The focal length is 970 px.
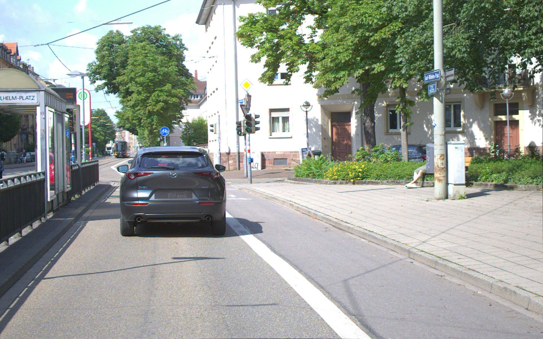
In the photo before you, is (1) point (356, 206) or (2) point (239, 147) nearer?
(1) point (356, 206)

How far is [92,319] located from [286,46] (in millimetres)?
42413

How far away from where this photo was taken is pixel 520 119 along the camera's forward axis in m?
49.1

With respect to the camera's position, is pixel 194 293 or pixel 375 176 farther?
pixel 375 176

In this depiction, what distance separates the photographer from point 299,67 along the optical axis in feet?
162

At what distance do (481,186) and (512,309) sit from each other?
56.8ft

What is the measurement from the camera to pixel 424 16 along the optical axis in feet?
101

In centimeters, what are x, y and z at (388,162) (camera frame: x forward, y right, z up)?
(3465, 425, 15)

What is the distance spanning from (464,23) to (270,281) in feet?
57.5

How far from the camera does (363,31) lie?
122 ft

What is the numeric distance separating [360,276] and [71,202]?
1291cm

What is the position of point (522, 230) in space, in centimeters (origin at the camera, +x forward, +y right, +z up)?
(1508, 393, -99)

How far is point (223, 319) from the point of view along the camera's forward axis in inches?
341

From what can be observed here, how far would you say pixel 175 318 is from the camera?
8.60m

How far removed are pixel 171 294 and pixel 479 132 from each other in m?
42.2

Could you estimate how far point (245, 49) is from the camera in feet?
182

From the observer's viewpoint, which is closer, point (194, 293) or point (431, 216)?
point (194, 293)

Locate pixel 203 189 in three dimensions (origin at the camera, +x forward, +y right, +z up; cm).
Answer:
(1547, -106, -38)

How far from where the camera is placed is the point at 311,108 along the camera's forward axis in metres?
54.5

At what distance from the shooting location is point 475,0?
1019 inches

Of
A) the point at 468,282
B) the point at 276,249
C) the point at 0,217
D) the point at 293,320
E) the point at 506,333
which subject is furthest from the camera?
the point at 276,249

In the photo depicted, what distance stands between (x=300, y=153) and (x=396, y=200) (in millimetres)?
31542

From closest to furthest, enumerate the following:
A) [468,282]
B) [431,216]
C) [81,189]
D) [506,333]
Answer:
1. [506,333]
2. [468,282]
3. [431,216]
4. [81,189]
